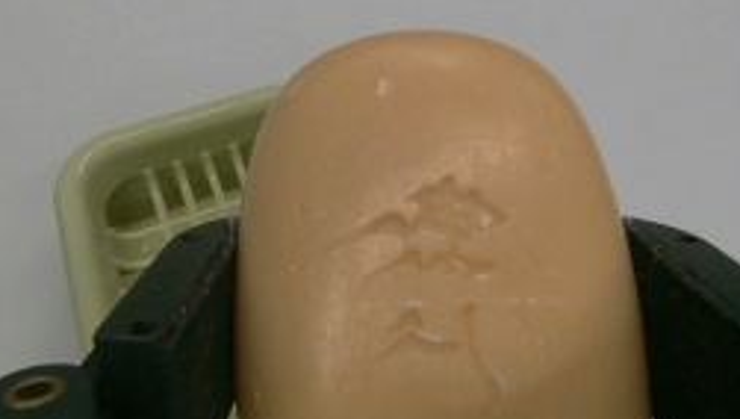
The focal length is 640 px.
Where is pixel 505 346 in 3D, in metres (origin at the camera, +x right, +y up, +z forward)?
(0.016, -0.016, 0.073)

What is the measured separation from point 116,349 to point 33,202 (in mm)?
163

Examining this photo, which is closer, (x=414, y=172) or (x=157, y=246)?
(x=414, y=172)

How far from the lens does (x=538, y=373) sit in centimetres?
7.3

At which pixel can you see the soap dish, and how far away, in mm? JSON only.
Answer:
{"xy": [157, 190], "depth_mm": 189}

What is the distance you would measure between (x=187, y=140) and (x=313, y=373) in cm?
12.8

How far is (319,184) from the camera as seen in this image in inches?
3.21

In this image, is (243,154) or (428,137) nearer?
(428,137)

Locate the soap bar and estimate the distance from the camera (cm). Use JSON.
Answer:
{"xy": [443, 317], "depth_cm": 7.4}

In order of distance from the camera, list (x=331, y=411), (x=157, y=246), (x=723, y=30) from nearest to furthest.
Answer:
(x=331, y=411)
(x=157, y=246)
(x=723, y=30)

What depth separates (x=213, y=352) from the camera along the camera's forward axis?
79mm

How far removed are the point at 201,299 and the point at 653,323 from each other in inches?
2.30

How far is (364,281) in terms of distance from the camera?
0.076 meters

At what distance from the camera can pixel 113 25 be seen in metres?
0.247

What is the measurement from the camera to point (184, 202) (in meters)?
0.189

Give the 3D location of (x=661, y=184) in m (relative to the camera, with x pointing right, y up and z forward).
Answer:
(0.099, 0.008, 0.219)

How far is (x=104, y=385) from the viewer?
0.218ft

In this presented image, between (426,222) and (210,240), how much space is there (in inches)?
1.22

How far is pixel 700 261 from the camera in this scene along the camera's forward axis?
0.083 meters
